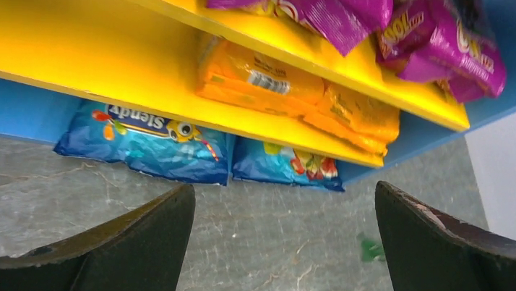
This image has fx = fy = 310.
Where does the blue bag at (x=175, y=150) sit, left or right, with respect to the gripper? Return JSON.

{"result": "left"}

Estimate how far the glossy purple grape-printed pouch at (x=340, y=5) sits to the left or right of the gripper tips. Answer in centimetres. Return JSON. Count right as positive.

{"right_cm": 4.0}

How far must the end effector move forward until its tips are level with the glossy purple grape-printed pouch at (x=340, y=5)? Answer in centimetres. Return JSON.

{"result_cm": 13.4}

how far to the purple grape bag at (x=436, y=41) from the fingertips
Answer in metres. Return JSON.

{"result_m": 0.187}

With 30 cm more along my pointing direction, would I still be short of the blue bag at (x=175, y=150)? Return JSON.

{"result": false}

